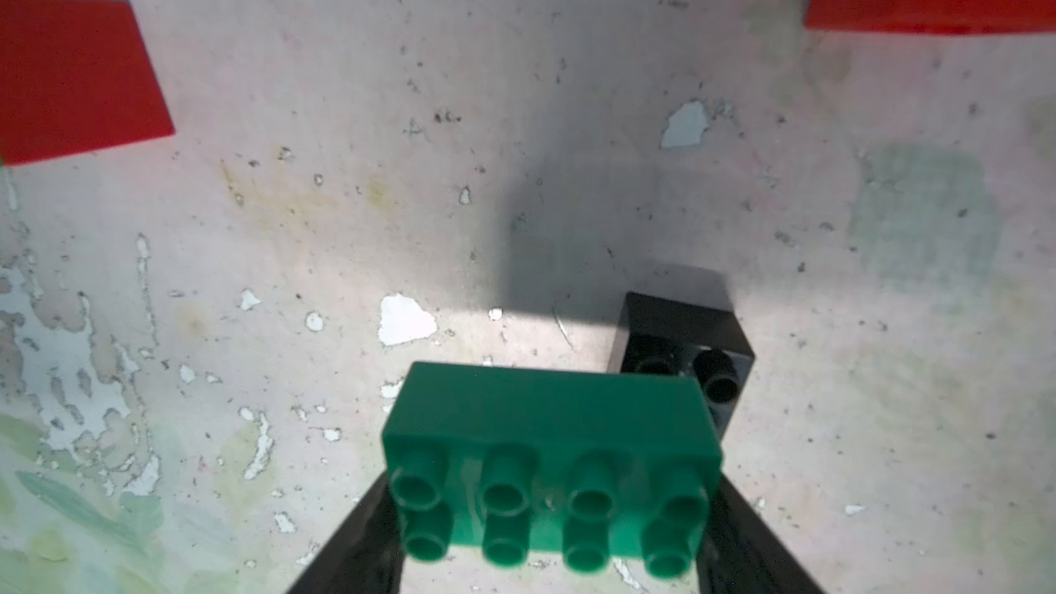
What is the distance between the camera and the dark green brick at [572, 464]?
7.9 cm
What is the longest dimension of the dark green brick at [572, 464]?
6.2 cm
